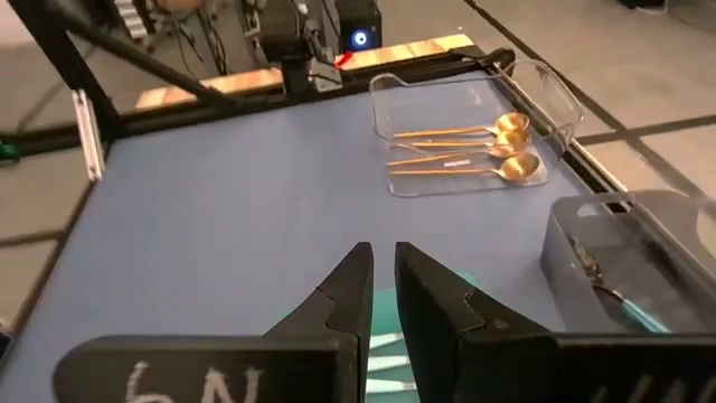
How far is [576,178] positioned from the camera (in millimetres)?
492

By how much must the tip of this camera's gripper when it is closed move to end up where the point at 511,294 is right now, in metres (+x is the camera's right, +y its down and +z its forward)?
(0.157, 0.084, 0.278)

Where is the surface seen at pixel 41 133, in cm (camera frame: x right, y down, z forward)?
(-58.9, -12.2, 67.7)

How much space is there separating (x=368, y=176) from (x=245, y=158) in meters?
0.209

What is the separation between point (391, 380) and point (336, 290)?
0.303m

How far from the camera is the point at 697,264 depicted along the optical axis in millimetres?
350

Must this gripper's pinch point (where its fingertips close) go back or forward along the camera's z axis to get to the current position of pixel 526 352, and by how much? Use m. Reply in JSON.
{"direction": "back", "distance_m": 0.065}

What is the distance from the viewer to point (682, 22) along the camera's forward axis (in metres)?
2.533

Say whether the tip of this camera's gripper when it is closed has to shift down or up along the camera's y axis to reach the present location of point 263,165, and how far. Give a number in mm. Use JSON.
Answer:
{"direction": "up", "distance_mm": 72}

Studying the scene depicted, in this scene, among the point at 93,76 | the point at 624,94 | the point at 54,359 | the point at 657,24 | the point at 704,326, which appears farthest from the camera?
the point at 657,24

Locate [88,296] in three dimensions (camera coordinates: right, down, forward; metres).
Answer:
(-0.322, 0.118, 0.435)

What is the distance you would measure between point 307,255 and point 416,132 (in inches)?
10.99

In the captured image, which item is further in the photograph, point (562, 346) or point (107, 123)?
point (107, 123)

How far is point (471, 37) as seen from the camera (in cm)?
269.8

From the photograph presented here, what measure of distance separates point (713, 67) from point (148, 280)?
3.021 metres

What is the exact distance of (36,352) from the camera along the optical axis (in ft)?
1.282

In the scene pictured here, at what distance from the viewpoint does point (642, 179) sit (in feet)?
5.205

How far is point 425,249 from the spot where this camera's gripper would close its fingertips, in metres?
0.340

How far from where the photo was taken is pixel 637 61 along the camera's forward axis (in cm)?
226.3

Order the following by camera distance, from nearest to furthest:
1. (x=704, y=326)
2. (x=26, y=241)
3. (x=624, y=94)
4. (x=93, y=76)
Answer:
(x=704, y=326) < (x=26, y=241) < (x=93, y=76) < (x=624, y=94)

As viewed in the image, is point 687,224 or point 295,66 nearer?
point 687,224

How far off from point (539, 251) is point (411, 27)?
2906 millimetres

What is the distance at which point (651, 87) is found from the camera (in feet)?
6.740

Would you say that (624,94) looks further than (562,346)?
Yes

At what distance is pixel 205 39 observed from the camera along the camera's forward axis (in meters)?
1.837

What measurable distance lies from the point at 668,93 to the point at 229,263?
8.349 feet

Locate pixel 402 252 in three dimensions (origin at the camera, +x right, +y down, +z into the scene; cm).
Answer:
(1.3, 1.4, 9.8)
